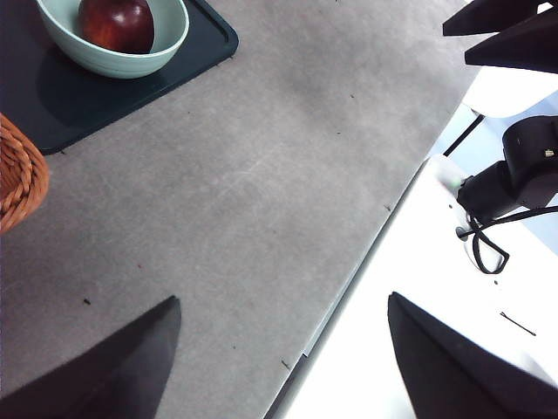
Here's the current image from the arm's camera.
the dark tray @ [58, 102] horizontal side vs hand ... Left
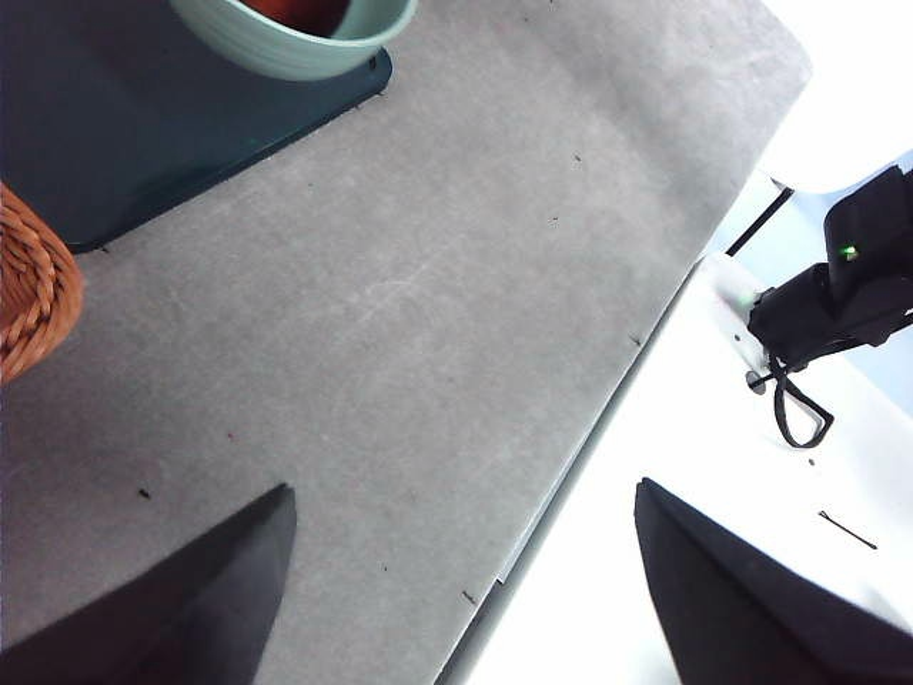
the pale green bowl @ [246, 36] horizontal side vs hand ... Left
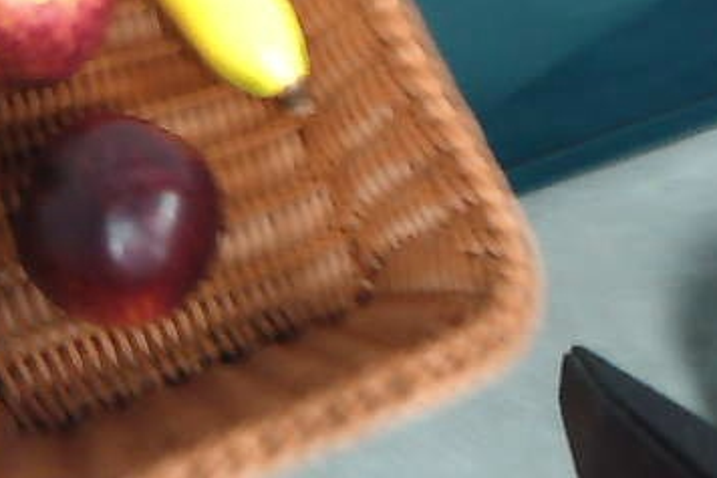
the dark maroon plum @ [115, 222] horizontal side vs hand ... Left
